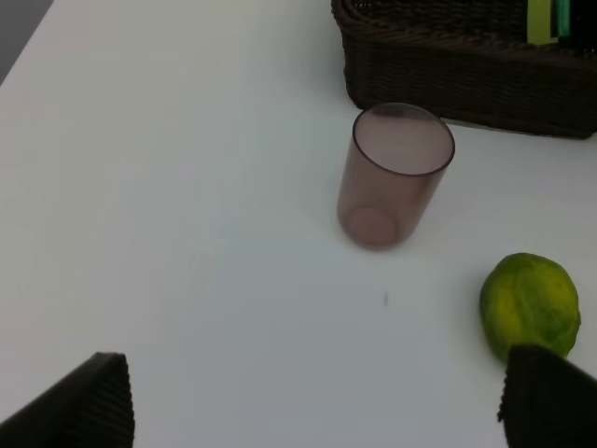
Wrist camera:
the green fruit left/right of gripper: right
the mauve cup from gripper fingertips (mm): 302
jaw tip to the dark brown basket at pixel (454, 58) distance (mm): 391
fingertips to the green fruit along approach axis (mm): 213
